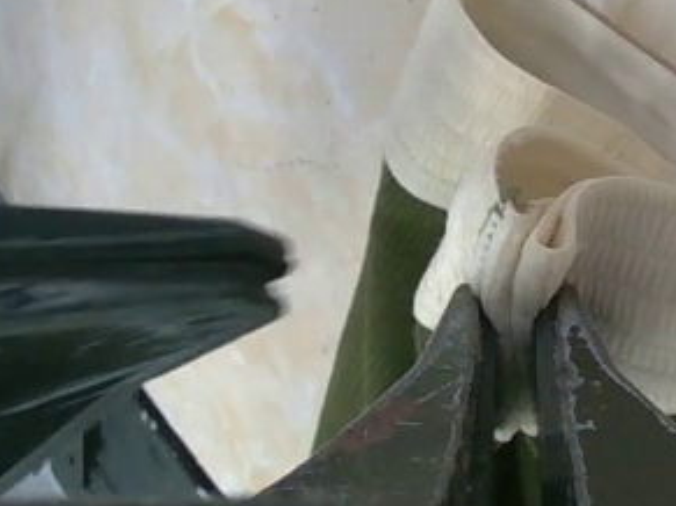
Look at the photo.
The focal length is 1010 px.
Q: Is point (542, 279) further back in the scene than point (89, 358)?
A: No
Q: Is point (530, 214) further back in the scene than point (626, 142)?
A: No
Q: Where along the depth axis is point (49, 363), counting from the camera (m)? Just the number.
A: 0.150
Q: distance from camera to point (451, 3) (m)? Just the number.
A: 0.168
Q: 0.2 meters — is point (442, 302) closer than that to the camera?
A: Yes
